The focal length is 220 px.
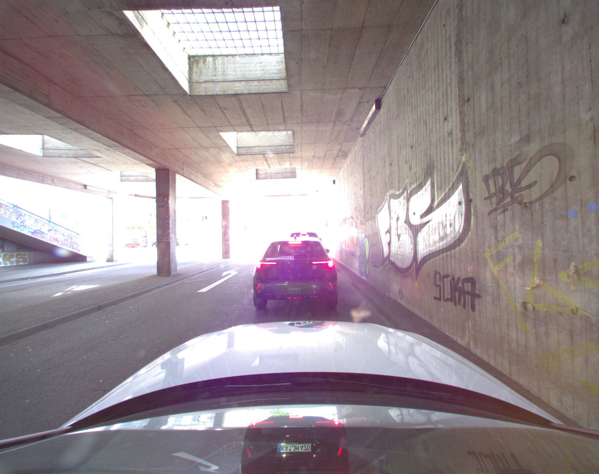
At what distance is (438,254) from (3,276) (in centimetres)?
1704

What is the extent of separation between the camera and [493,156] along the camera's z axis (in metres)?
2.38

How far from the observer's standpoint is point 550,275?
185cm

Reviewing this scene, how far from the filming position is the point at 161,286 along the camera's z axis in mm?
7057

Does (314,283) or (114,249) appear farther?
(114,249)

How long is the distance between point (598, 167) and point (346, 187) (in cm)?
869

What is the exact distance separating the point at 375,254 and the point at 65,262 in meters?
20.5

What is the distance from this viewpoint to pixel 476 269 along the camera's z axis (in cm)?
265

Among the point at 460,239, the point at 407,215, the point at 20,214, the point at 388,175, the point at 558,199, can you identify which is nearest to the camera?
the point at 558,199

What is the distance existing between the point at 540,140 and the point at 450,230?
1.38 meters

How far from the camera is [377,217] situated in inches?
240

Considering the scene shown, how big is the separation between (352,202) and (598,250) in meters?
7.73

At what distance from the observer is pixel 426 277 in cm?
374

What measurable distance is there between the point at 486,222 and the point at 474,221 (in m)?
0.17

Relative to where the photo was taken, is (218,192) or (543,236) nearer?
(543,236)

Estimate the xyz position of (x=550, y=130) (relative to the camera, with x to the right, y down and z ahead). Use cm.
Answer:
(203, -85, 184)

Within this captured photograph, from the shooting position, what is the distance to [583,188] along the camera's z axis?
1646 mm

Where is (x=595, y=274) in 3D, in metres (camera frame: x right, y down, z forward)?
(2.05, 0.27, 1.57)

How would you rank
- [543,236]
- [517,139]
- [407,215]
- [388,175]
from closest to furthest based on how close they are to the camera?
[543,236] → [517,139] → [407,215] → [388,175]

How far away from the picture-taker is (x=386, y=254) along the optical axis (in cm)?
561

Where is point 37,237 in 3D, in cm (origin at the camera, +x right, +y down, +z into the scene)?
(-1506, 12, 1268)

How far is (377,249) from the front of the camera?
6.16m

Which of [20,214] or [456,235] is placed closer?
[456,235]
